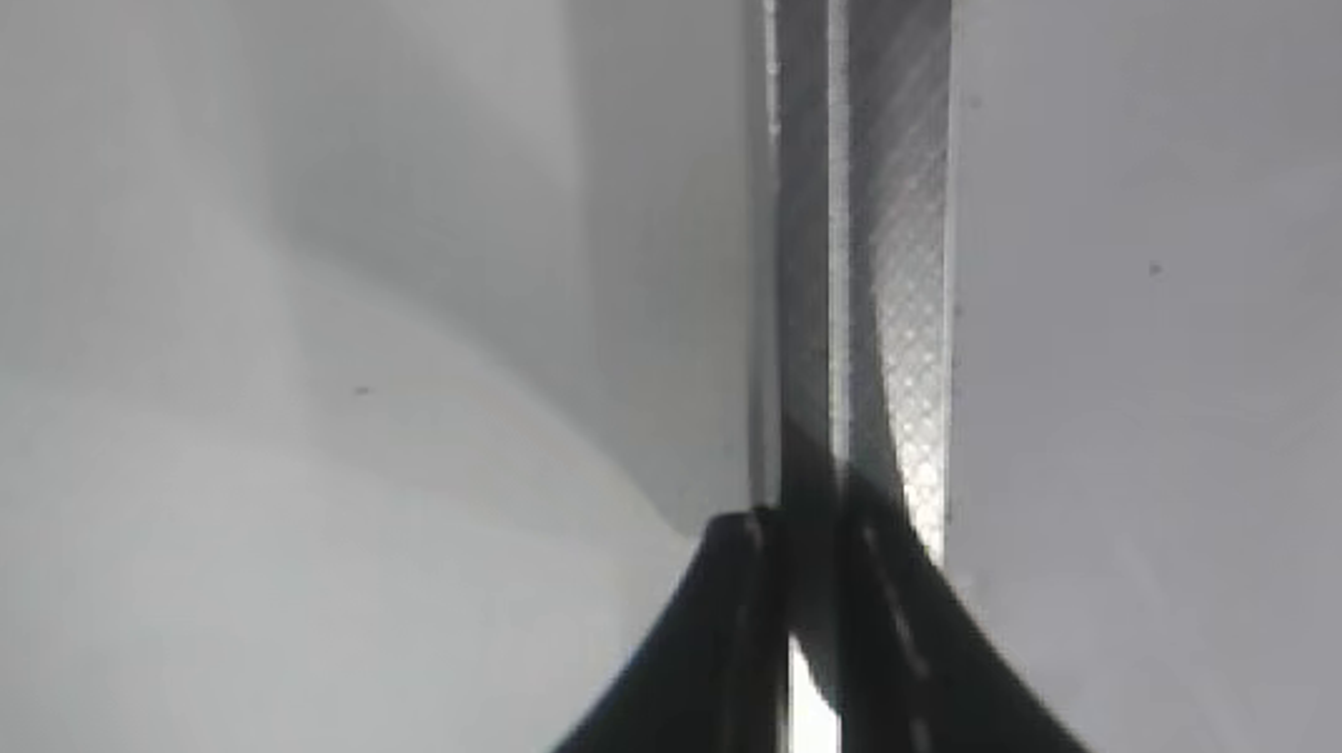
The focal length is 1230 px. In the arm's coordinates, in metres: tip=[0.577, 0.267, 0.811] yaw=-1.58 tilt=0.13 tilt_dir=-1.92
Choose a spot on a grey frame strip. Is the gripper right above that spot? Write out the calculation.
Grey frame strip: at (865, 103)
Spot straight below the gripper: (790, 521)
Error right in the image: about 0.007 m
Error up in the image: about 0.050 m
Image right, in the arm's axes = (cos(yaw), sin(yaw)) = (cos(-1.58), sin(-1.58)) = (-0.009, -1.000)
Image up, in the arm's axes = (-sin(yaw), cos(yaw)) = (1.000, -0.009)
Move = error right * image right + error up * image up = 0.007 * (-0.009, -1.000) + 0.050 * (1.000, -0.009) = (0.050, -0.007) m
Target = tip + move = (0.577, 0.267) + (0.050, -0.007) = (0.627, 0.260) m
Distance to move = sqrt(0.050^2 + (-0.007)^2) = 0.050 m
Lined up (within 0.02 m)? 0.050 >= 0.02, so no
